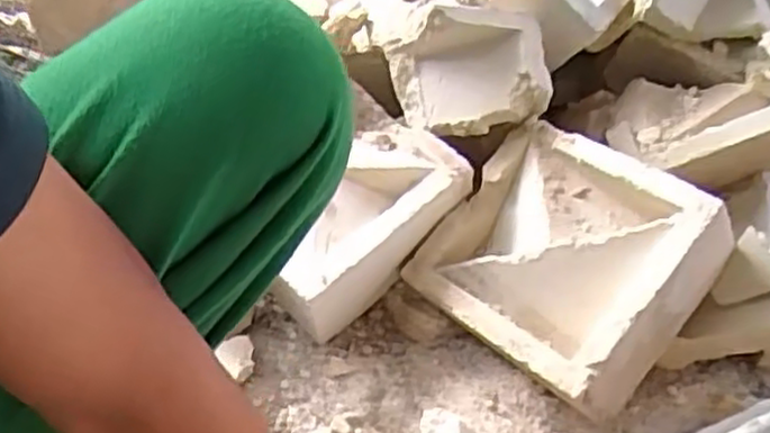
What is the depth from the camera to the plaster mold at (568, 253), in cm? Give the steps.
Edges: (485, 163), (691, 315)
True size parallel to the image plane ≈ 22.8 cm
Size in pixels = sqrt((691 - 485)^2 + (315 - 163)^2) = 256 px
Focal length ≈ 810 px
Distance = focal length * true size / size in pixels = 810 * 22.8 / 256 = 72.1 cm
